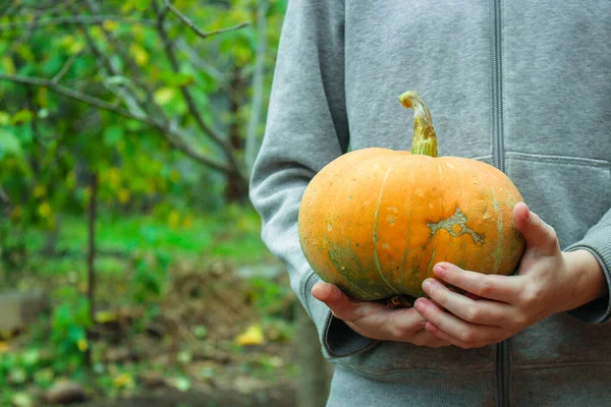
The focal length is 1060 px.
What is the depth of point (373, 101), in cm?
122.4
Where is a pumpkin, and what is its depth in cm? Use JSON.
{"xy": [406, 216], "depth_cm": 101.0}
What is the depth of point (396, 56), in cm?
121.3
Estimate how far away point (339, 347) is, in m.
1.160
